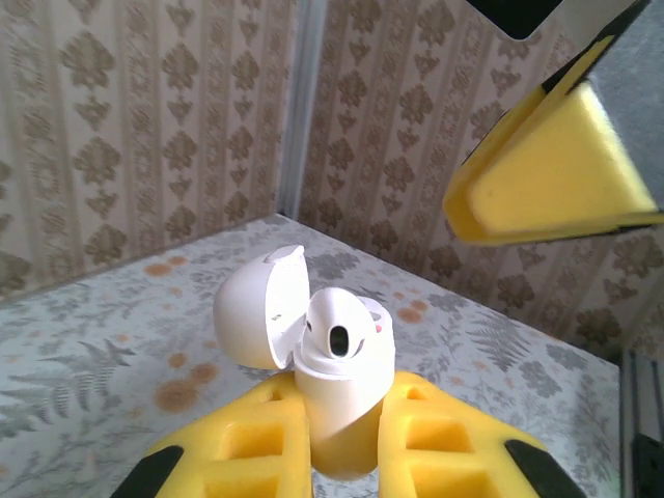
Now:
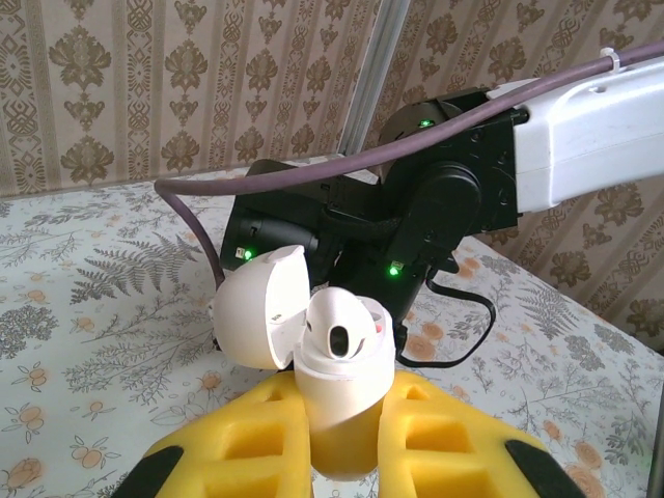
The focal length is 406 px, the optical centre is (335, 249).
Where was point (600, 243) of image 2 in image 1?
[536, 263]
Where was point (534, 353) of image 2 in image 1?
[491, 391]
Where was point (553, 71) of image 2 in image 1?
[459, 111]
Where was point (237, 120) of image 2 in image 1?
[163, 203]
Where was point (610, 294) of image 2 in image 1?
[556, 309]
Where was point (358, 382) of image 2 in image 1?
moved
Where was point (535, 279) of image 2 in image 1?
[484, 309]
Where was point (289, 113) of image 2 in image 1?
[218, 185]
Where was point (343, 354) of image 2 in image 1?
moved
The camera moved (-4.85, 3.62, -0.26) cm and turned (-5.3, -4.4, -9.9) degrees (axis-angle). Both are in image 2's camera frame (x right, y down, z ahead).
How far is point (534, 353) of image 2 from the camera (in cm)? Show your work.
Same point in image 1: (491, 391)
Lens distortion: small
With the camera's turn undone = (491, 391) rotated by (5.3, 4.4, 9.9) degrees = (498, 381)
Parallax in x = 498 - 534 = -36 px
Pixels from centre = 498 - 335 = 163 px
Depth = (focal length * move right - pixels from centre * move ahead) / parallax = (406 * (-4.85) - 163 * (-0.26)) / (-36) = (-1969.1 - (-42.38)) / (-36) = -1926.72 / (-36) = 53.5 cm
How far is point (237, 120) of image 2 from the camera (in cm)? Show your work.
Same point in image 1: (163, 203)
Lens distortion: small
With the camera's turn undone = (163, 203) rotated by (5.3, 4.4, 9.9) degrees = (209, 140)
Parallax in x = 209 - 237 = -28 px
Pixels from centre = 209 - 335 = -126 px
Depth = (focal length * move right - pixels from centre * move ahead) / parallax = (406 * (-4.85) - (-126) * (-0.26)) / (-28) = (-1969.1 - 32.76) / (-28) = -2001.86 / (-28) = 71.5 cm
